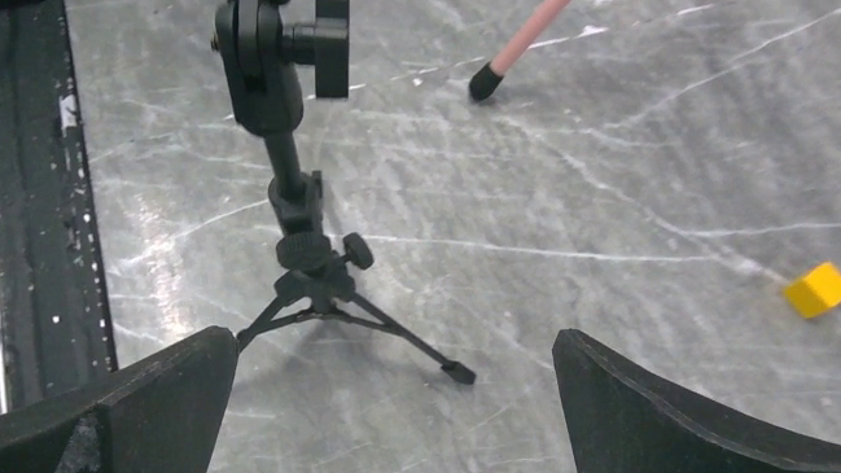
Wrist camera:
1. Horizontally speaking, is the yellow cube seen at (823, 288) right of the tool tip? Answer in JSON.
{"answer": true}
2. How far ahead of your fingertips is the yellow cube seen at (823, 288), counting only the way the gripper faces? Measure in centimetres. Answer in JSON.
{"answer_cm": 15.2}
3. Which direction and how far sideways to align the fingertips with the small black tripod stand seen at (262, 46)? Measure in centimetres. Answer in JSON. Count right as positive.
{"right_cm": -3.3}
